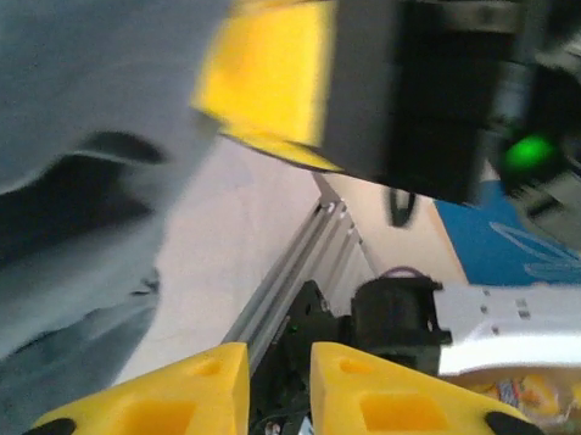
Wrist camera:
How far away from the viewer does the point at column 213, row 367 sit? Answer in millimetres. Roughly is fine. Answer in JSON. -> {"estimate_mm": 82}
Tell me the distance from the viewpoint to the point at column 338, row 141. Answer in millimetres. Roughly is fine. Answer in JSON. -> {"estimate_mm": 129}
Which of the point at column 152, row 73 or the point at column 250, row 269 is the shorter distance from the camera? Answer in JSON. -> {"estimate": "point at column 152, row 73"}
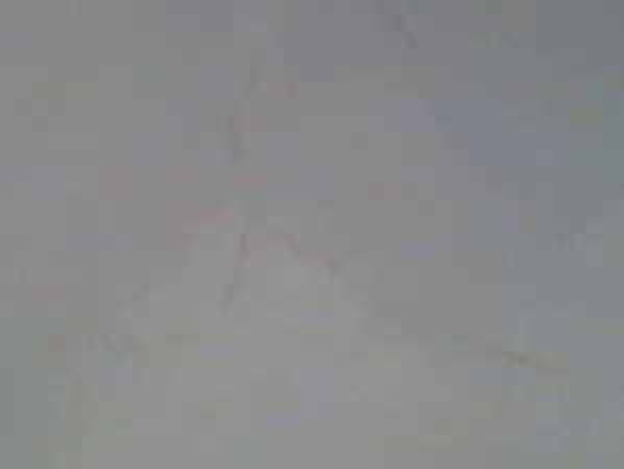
How far away from the viewer does the point at column 206, row 211 sit? Answer in millimetres. Roughly is fine. Answer in JSON. -> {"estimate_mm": 318}
Tell me the distance from the viewpoint to the point at column 196, row 295. Answer in millimetres. Roughly is fine. Answer in JSON. -> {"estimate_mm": 299}
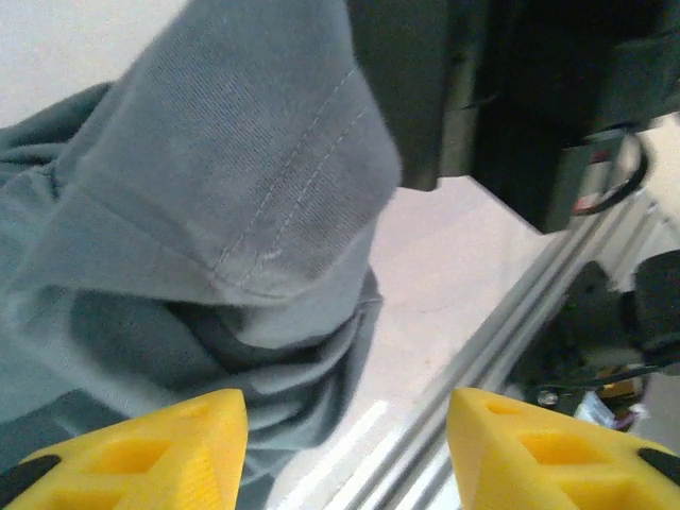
How far away from the viewer does the point at column 388, row 22 sit? Answer in millimetres. Roughly is fine. Answer in JSON. -> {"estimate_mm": 89}
Tell me the distance from the viewpoint to the point at column 531, row 168. Answer in millimetres. Roughly is fine. Answer in JSON. -> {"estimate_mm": 102}
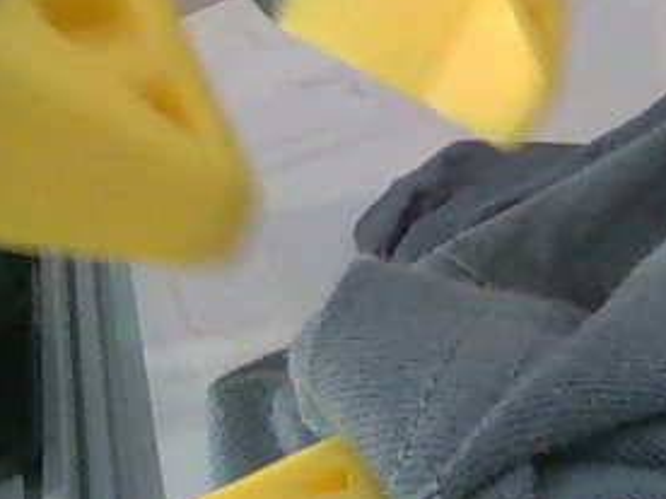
How far away from the viewer does the point at column 191, row 6 sit? Answer in millimetres. Roughly is fine. Answer in JSON. -> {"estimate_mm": 716}
Tell me the distance from the viewpoint to the point at column 585, row 8. Answer in millimetres. Roughly is fine. Answer in JSON. -> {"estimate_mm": 517}
